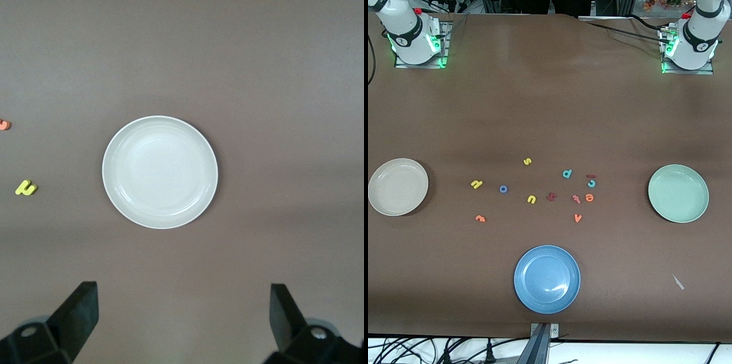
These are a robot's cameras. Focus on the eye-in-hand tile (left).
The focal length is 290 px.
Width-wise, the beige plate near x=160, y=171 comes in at 0.199 m.
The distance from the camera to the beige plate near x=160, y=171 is 0.520 m.
